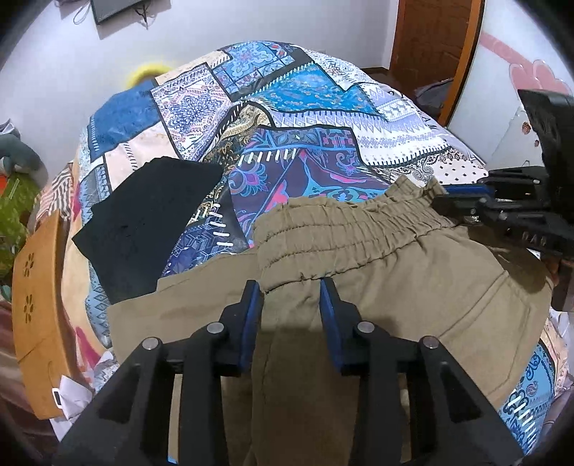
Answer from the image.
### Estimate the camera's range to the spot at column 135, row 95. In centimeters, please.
39.1 centimeters.

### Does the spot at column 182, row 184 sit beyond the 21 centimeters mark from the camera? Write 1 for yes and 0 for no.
1

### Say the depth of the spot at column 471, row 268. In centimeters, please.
12.3 centimeters.

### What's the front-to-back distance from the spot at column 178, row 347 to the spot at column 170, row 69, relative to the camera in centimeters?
79.7 centimeters.

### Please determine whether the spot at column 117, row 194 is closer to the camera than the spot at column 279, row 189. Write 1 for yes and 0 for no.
0

